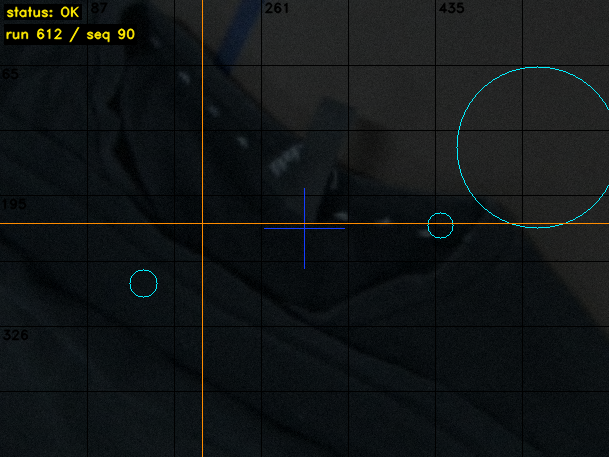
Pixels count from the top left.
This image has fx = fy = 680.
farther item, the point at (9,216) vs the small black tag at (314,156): the point at (9,216)
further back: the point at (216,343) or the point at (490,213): the point at (216,343)
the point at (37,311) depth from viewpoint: 36.8 cm
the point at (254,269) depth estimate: 32.4 cm
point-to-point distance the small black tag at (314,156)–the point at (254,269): 6.4 cm
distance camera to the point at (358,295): 30.7 cm
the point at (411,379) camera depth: 30.7 cm
